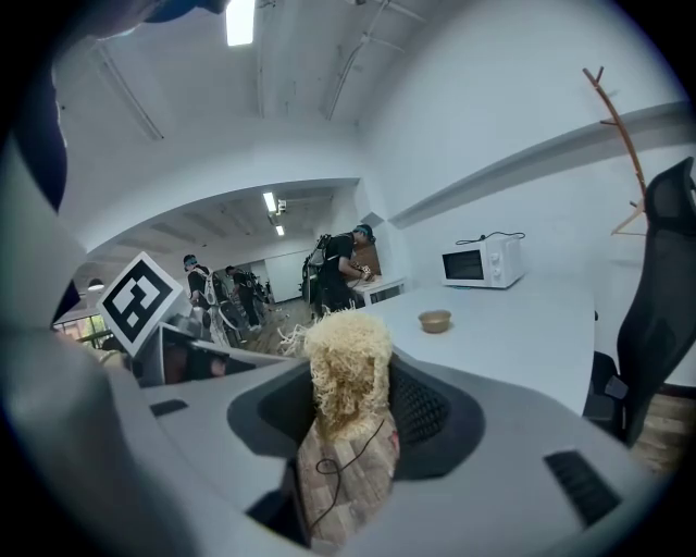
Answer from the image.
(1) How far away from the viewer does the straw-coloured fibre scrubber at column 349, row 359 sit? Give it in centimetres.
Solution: 9.4 centimeters.
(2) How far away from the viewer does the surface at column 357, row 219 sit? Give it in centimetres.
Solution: 286.9 centimeters.
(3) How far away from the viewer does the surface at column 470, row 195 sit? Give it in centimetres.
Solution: 104.4 centimeters.
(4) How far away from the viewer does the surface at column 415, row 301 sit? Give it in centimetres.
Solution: 86.8 centimeters.
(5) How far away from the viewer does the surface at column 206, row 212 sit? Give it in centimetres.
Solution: 350.2 centimeters.
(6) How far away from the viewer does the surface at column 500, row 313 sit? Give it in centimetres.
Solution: 45.8 centimeters.
